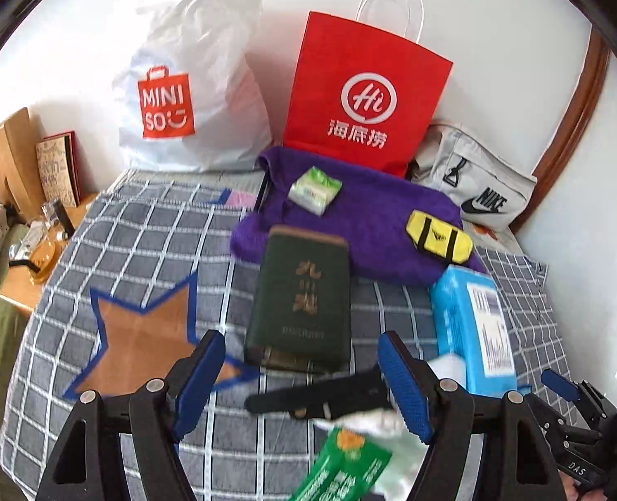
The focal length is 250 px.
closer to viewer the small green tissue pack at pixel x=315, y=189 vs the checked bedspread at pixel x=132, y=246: the checked bedspread
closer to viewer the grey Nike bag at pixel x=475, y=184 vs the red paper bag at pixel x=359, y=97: the red paper bag
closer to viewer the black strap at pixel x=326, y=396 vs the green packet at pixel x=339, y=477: the green packet
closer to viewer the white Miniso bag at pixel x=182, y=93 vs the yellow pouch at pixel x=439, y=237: the white Miniso bag
